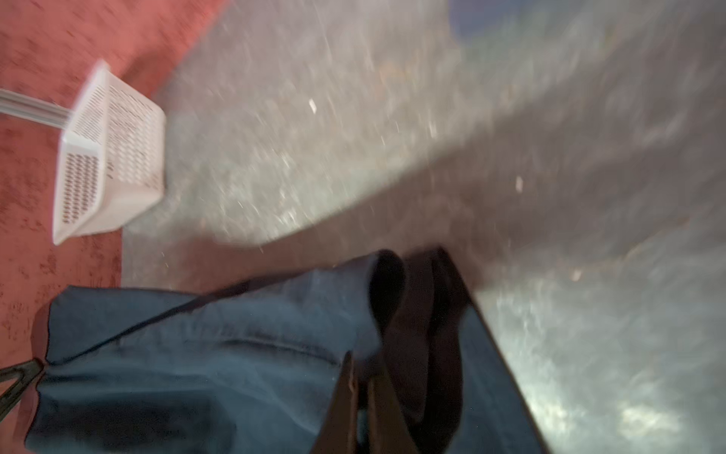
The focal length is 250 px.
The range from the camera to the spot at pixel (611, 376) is 15.0 centimetres.
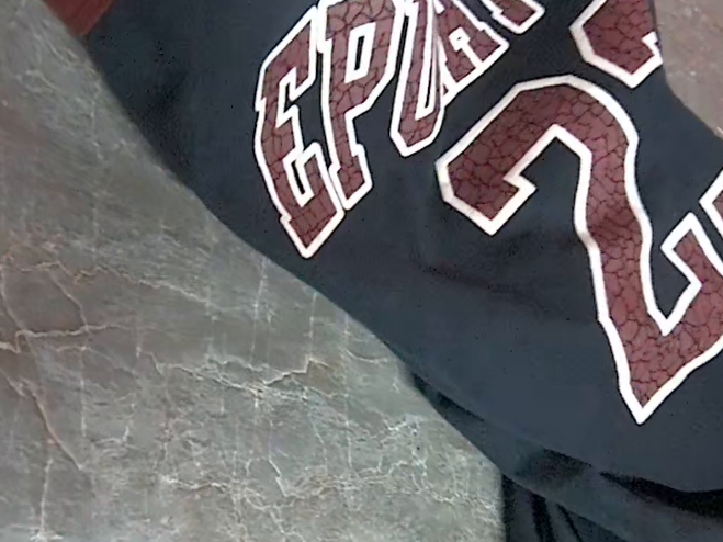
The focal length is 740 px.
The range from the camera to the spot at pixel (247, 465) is 22.3 centimetres.
